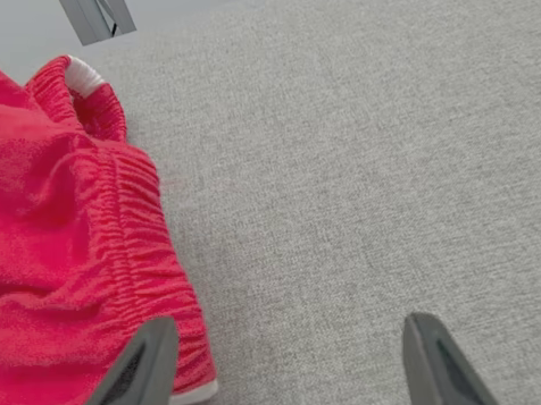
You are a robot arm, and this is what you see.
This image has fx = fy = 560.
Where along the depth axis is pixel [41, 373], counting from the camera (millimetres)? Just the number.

147

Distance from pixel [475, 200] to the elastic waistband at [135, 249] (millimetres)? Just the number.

113

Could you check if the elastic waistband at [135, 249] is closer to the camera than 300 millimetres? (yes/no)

yes

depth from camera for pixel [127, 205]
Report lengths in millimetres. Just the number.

158

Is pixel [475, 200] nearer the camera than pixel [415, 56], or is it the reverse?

pixel [475, 200]

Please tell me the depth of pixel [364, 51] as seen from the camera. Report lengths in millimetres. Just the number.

284

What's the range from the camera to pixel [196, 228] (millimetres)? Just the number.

205

